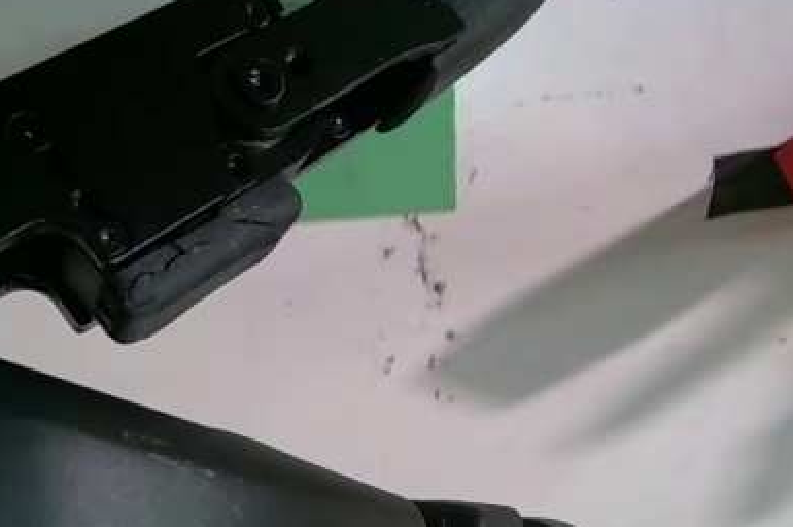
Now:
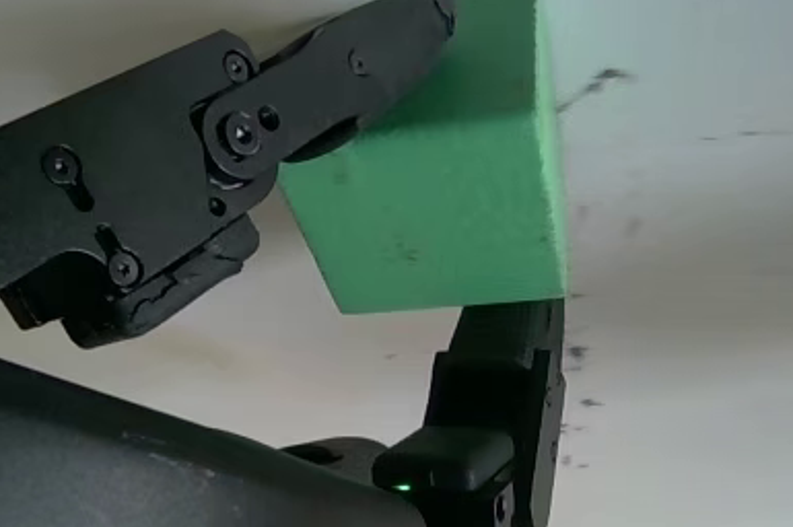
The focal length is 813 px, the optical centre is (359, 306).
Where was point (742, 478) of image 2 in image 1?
[572, 392]
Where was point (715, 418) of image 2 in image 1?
[546, 339]
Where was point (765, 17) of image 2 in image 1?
[549, 13]
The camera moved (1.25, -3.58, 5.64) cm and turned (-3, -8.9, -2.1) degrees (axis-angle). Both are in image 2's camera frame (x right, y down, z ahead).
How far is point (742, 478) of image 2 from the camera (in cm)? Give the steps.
In image 1: (572, 392)
Lens distortion: small
Corrected for the turn = (572, 392) rotated by (3, 8.9, 2.1) degrees = (710, 363)
Disparity in y = 363 - 478 = -115 px
Pixels from centre = 363 - 306 = 57 px
Depth = (focal length * move down - pixels from centre * move ahead) / disparity = (813 * (-3.58) - 57 * 5.64) / (-115) = (-2910.54 - 321.48) / (-115) = -3232.02 / (-115) = 28.1 cm
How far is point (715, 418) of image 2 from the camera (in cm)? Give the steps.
In image 1: (546, 339)
Lens distortion: small
Corrected for the turn = (546, 339) rotated by (3, 8.9, 2.1) degrees = (684, 306)
Disparity in y = 306 - 418 = -112 px
Pixels from centre = 306 - 306 = 0 px
Depth = (focal length * move down - pixels from centre * move ahead) / disparity = (813 * (-3.58) - 0 * 5.64) / (-112) = (-2910.54 - 0) / (-112) = -2910.54 / (-112) = 26.0 cm
